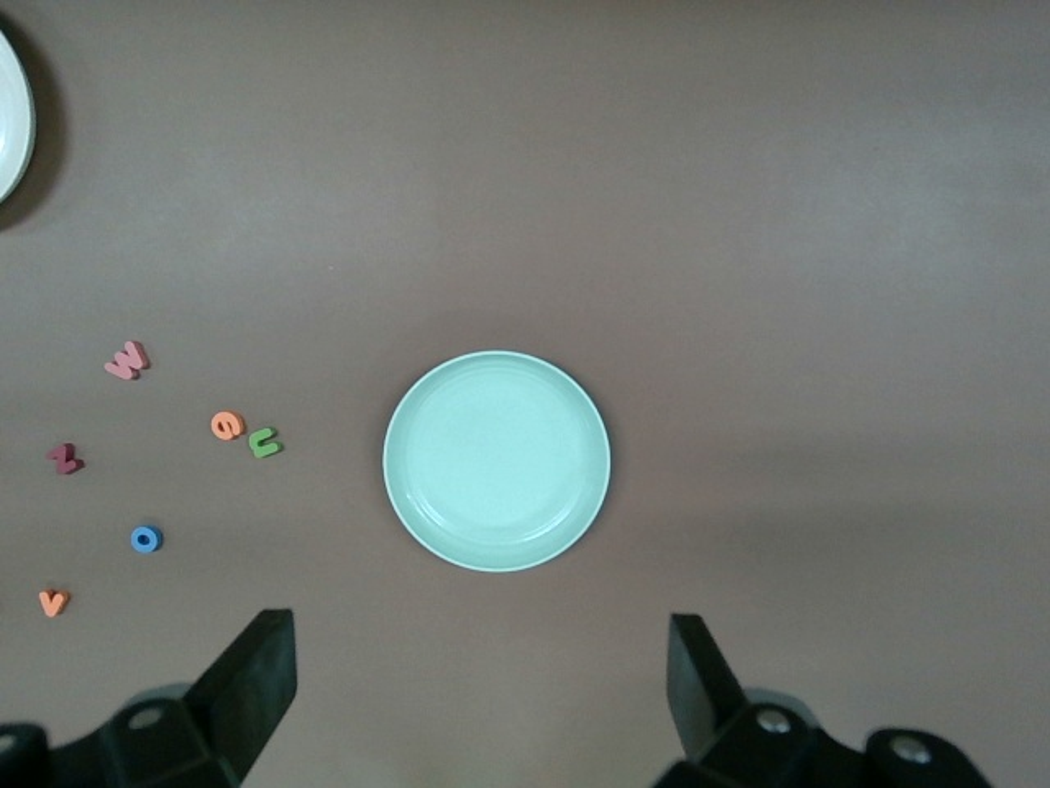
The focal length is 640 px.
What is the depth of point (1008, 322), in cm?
55.5
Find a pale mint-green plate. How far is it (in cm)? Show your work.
Location: (497, 463)
Edge pixels: (384, 461), (609, 461)
Span in the image = 609 - 384 = 225 px
Physical span ≈ 19.7 cm
Distance = focal length × physical span / span in the image = 640 × 19.7 / 225 = 56.0 cm
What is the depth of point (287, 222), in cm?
55.3
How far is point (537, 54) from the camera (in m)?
0.529
